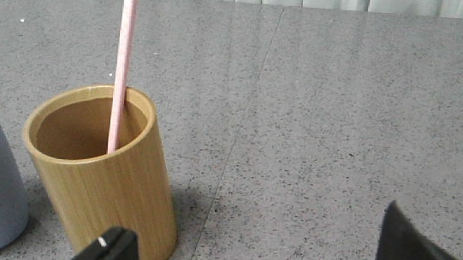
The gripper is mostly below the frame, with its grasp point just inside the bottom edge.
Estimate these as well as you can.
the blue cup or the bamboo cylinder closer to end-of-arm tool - the bamboo cylinder
